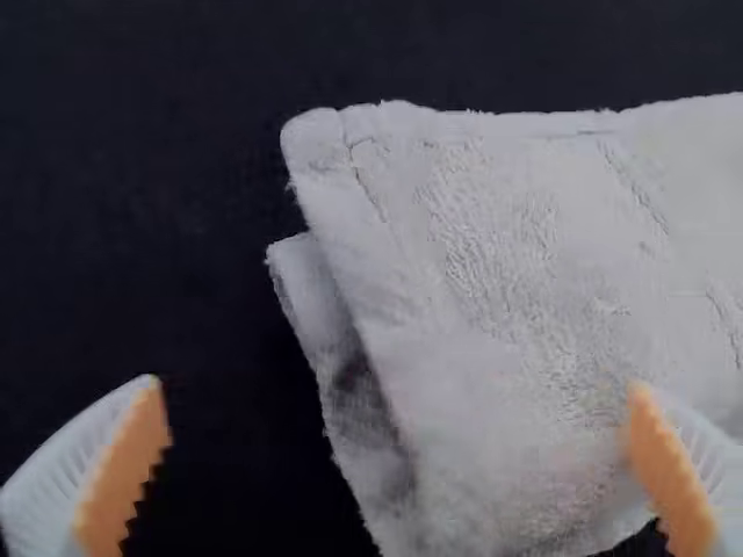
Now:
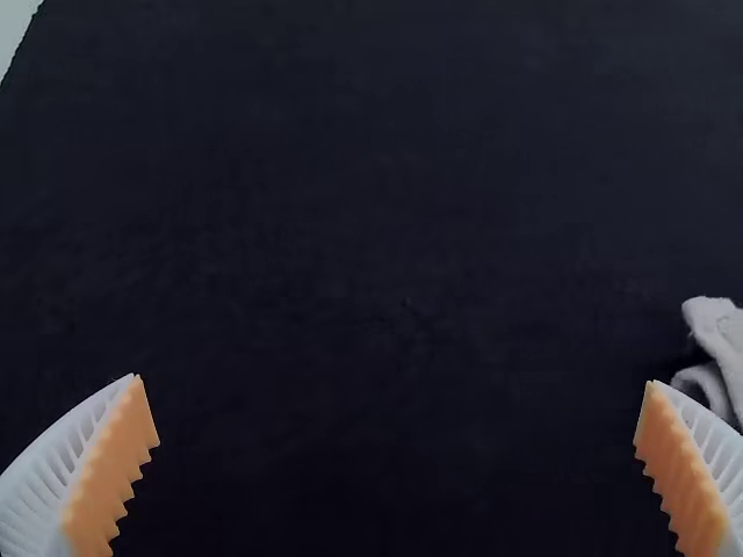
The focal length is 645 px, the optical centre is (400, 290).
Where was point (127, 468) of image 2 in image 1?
on the gripper
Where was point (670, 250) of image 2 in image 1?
[490, 20]
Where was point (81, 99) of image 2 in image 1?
out of view
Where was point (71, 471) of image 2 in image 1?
on the gripper
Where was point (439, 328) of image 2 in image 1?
[115, 204]
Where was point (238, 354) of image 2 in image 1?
out of view
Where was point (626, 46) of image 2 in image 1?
out of view
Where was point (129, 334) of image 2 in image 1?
out of view
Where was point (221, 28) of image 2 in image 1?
out of view
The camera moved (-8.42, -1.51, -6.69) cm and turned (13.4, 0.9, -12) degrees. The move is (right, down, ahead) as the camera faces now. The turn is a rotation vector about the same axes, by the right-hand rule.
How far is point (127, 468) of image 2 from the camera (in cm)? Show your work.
Same point in image 1: it moves with the camera, so can't triangulate
Depth ≈ 10.7 cm
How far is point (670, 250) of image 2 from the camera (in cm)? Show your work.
Same point in image 1: (490, 20)
Lens distortion: too large to triangulate
Depth ≈ 26.8 cm
